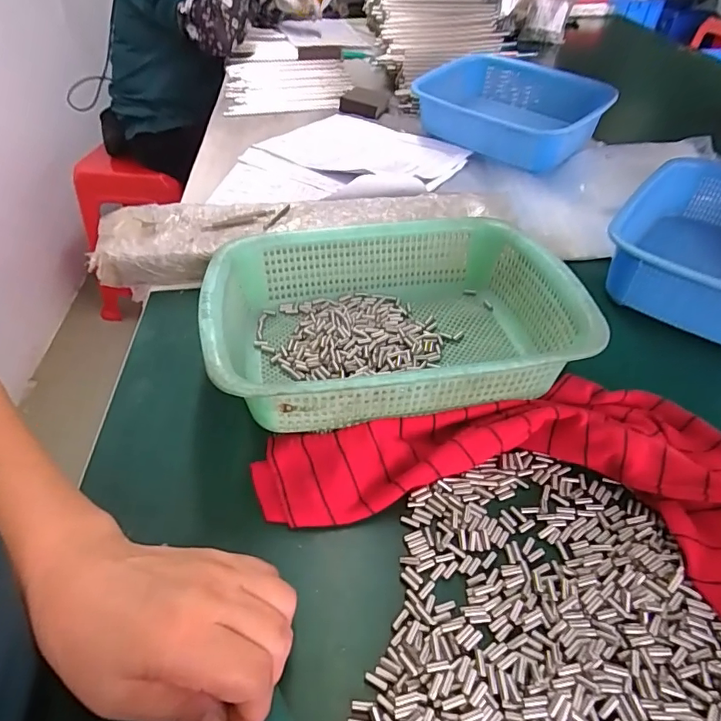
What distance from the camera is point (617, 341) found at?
1.804ft

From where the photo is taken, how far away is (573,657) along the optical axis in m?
0.277

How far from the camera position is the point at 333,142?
820 mm

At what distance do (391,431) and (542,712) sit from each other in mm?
183

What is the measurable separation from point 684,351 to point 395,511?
368 millimetres

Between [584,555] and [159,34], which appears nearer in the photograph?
[584,555]

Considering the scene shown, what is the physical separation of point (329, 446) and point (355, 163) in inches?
21.59

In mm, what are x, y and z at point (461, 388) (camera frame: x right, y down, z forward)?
(74, 20, 362)

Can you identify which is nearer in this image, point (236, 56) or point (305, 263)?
point (305, 263)

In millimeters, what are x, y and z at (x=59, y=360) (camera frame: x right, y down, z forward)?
(-989, 1, 1639)

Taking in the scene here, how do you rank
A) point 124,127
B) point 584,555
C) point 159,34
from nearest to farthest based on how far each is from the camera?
point 584,555, point 159,34, point 124,127

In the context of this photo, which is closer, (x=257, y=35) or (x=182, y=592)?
(x=182, y=592)

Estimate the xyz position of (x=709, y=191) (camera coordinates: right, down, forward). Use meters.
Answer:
(0.436, -0.211, 0.622)

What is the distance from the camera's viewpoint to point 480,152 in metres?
0.795

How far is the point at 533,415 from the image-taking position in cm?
36.6

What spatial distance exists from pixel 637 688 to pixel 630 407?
0.204 metres

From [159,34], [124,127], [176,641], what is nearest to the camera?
[176,641]

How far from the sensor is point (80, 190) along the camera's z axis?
1.398m

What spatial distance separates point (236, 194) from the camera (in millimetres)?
699

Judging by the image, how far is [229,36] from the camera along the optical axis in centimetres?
109.1

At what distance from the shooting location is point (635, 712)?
0.261 m

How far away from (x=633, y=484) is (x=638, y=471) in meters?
0.011

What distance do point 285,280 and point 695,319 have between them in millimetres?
403
